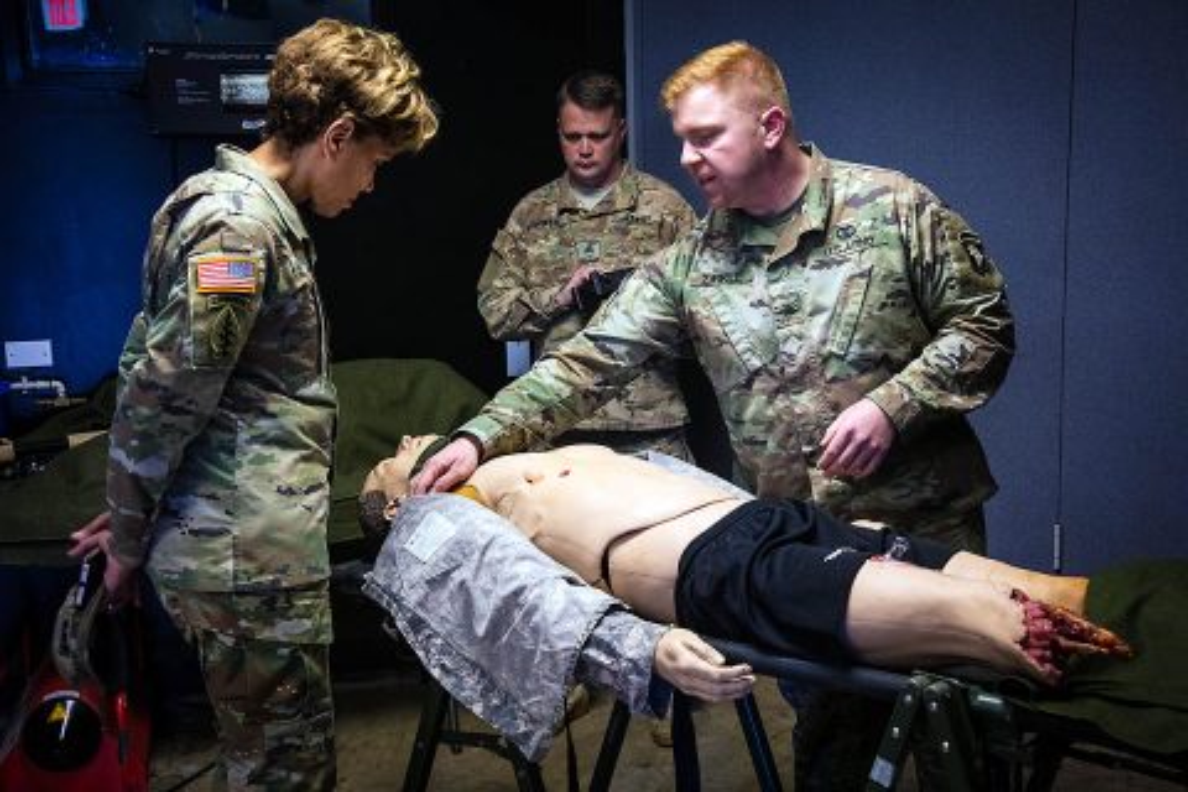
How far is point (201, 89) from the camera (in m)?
3.365
